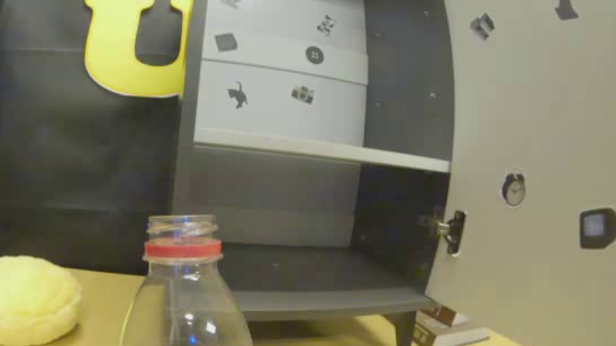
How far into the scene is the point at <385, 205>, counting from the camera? Approx. 60.4 cm.
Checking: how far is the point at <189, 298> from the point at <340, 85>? Approx. 63.3 cm.
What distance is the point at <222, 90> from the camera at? Approx. 60.8 cm.
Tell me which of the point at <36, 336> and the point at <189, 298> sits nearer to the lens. The point at <189, 298>.
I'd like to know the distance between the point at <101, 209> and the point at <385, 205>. Approx. 53.8 cm.
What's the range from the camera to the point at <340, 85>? Approx. 69.1 cm.
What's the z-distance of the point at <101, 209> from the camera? Approx. 62.1 cm.
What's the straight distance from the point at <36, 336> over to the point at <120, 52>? Approx. 61.5 cm.
